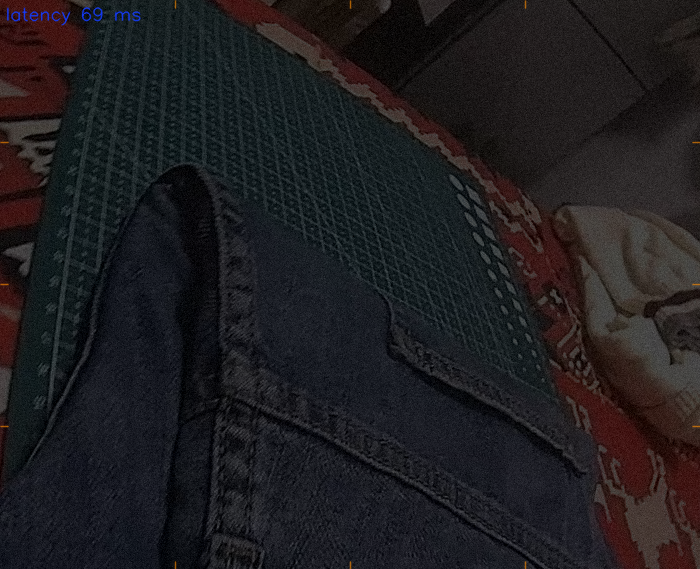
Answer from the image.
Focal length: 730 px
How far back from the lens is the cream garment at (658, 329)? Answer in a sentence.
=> The photo places the cream garment at (658, 329) at a depth of 0.48 m.
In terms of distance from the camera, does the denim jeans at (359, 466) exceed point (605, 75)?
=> No
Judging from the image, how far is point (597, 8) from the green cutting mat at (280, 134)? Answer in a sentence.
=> As the crow flies, point (597, 8) to the green cutting mat at (280, 134) is 1.55 m.
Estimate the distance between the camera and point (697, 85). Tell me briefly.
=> The camera is separated from point (697, 85) by 1.61 m.
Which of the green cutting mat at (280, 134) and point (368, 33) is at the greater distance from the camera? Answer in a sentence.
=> Of the green cutting mat at (280, 134) and point (368, 33), the camera is farther from point (368, 33).
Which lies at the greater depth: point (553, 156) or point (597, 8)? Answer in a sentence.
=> Between point (597, 8) and point (553, 156), the one that lies farther from the camera is point (553, 156).
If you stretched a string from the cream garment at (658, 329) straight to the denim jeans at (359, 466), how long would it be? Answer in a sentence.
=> distance from the cream garment at (658, 329) to the denim jeans at (359, 466) is roughly 0.37 m
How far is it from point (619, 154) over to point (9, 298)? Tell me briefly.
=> From point (619, 154) to point (9, 298) it is 1.91 m.
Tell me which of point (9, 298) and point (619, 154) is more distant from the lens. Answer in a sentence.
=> Seen from the camera, of point (9, 298) and point (619, 154) the further one is point (619, 154).
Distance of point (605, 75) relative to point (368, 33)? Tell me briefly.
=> The distance of point (368, 33) from point (605, 75) is about 0.61 m.
